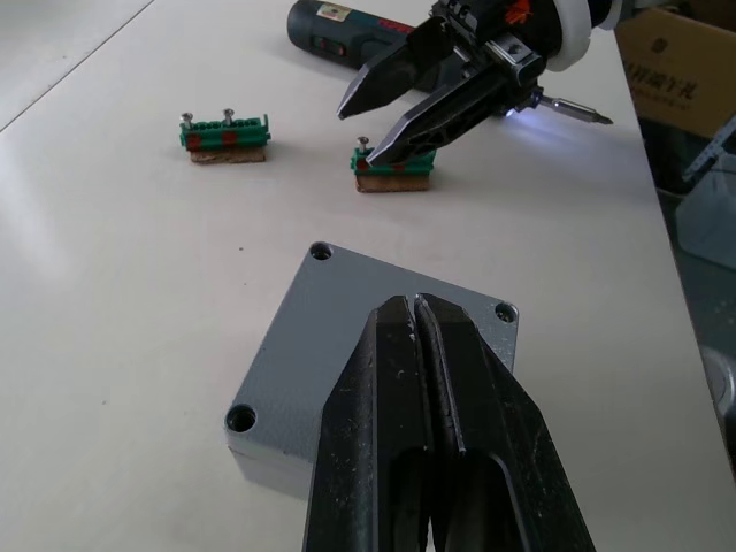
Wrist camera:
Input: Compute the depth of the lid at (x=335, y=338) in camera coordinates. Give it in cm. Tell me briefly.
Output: It's about 14.5 cm away.
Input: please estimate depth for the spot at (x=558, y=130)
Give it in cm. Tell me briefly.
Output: Roughly 33.2 cm.
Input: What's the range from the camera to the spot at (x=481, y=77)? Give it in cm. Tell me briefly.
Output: That's 21.9 cm.
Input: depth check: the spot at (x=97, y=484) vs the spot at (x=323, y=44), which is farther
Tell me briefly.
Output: The spot at (x=323, y=44), by depth.
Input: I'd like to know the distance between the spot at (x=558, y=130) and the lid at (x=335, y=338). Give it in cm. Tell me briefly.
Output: Looks like 27.1 cm.
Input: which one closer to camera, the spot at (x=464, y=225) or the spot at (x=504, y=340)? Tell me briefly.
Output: The spot at (x=504, y=340) is in front.
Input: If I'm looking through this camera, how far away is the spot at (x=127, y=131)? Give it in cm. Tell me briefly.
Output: The spot at (x=127, y=131) sits about 27.0 cm away.
